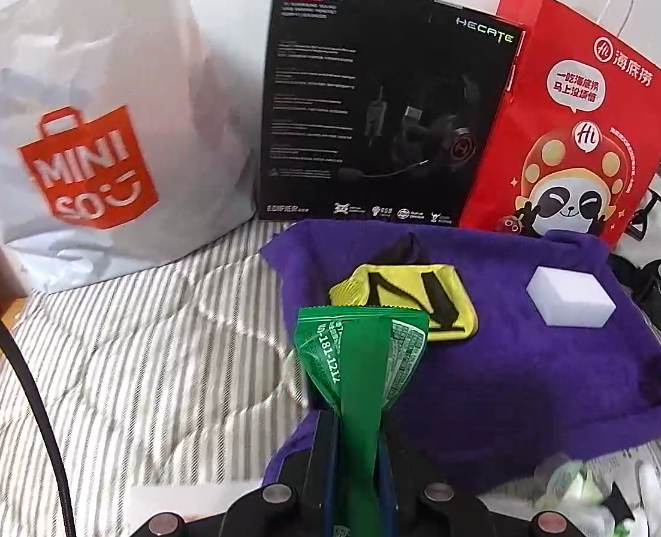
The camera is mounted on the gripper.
> Camera distance of the surface at <471, 403>? Answer in cm. A rough figure will do.
About 22 cm
> distance from camera to the surface at <494, 282>? Answer in cm. A rough figure will do.
About 32 cm
> is the surface at <127, 479> further away than 10 cm from cam
Write 1 for yes and 0 for no.
1
